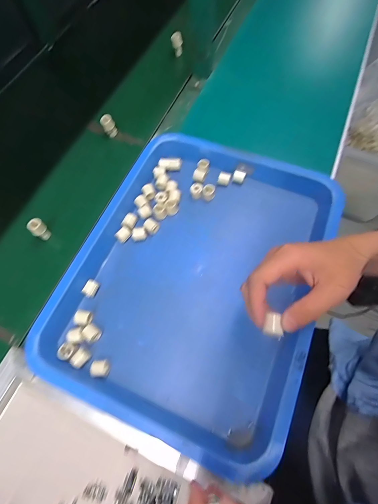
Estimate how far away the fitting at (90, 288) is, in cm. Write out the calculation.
Opposite edges: (95, 280), (85, 296)
Physical span ~ 2.8 cm
Apparent span = sqrt((95 - 85)**2 + (296 - 280)**2) = 19 px
Focal length ~ 260 px
Depth = focal length * physical span / apparent span = 260 * 2.8 / 19 = 38.3 cm
